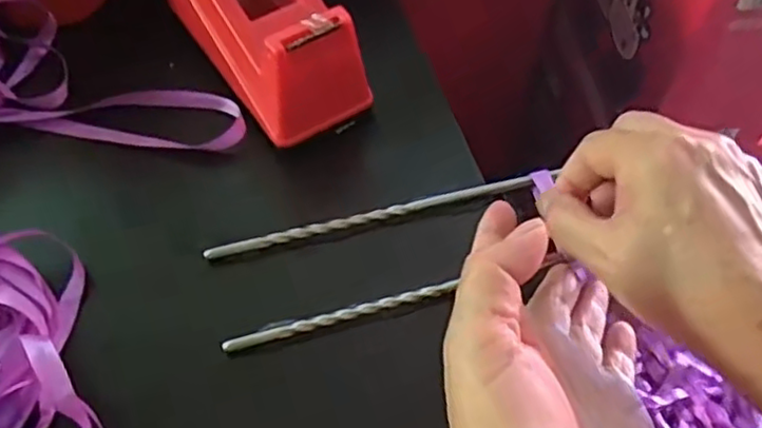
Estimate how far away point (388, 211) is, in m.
0.346
